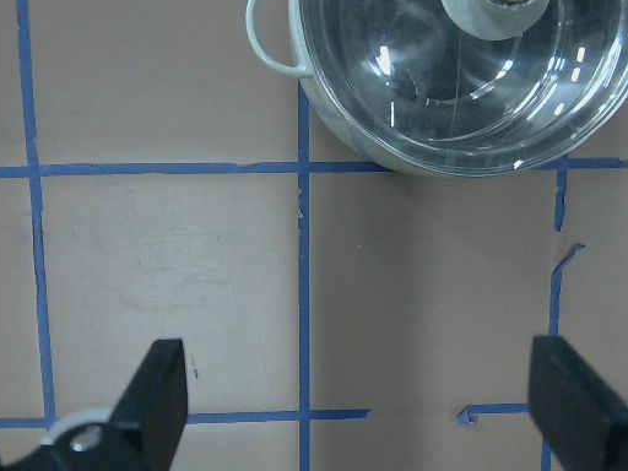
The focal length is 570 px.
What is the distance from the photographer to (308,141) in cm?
51.0

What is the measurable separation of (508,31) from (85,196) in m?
0.37

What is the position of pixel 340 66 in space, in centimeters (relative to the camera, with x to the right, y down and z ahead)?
(1.8, -11.5, 38.7)

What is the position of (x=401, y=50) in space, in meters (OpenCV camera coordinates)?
(0.071, -0.149, 0.458)

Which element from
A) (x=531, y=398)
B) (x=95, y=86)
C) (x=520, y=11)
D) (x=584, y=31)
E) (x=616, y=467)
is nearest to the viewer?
(x=616, y=467)

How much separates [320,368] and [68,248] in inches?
10.05

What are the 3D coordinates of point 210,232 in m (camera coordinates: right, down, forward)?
(-0.094, -0.003, 0.519)

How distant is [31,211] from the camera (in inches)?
19.99

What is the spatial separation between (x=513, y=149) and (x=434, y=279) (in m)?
0.18

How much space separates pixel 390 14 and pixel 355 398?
346 millimetres

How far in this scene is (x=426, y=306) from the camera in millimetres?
541

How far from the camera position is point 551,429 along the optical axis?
13.4cm

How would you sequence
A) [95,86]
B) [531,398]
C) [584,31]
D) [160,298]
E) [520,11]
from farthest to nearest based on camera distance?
[160,298] → [95,86] → [584,31] → [520,11] → [531,398]

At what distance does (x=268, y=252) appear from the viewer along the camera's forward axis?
1.721 ft

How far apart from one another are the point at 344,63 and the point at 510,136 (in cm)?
13.6

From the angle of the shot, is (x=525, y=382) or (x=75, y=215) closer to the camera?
(x=75, y=215)

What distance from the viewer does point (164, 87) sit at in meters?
0.50

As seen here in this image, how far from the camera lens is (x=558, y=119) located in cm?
40.1

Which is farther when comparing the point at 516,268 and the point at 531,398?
the point at 516,268

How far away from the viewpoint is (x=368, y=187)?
20.43 inches

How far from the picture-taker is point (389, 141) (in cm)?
37.8

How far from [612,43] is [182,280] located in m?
0.39
